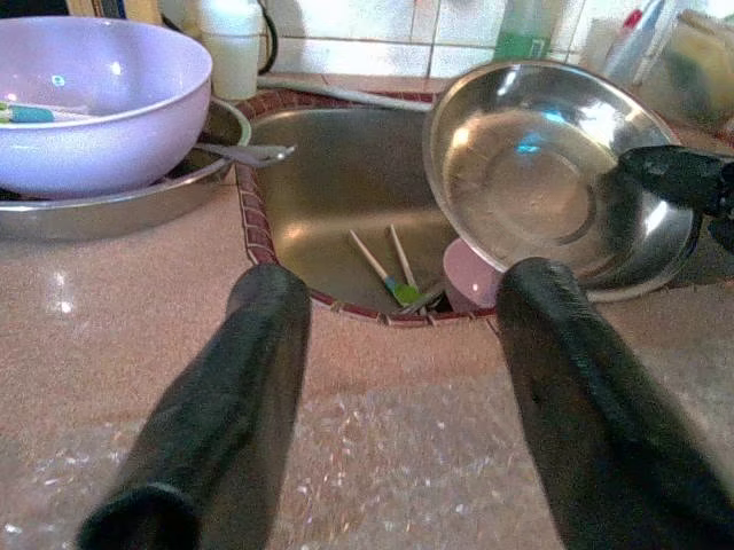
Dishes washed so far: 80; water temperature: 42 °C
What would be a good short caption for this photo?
A robot gripper holds a shiny metal bowl over a kitchen sink.
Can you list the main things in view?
Metal bowl, purple bowl, sink, pink cup-like item, utensils, countertop, black gripper parts
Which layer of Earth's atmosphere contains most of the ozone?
The stratosphere
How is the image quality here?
Grainy, with bright glare on shiny surfaces
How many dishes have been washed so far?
80 dishes
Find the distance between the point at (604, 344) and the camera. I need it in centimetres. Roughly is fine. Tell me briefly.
It's 7 cm away.
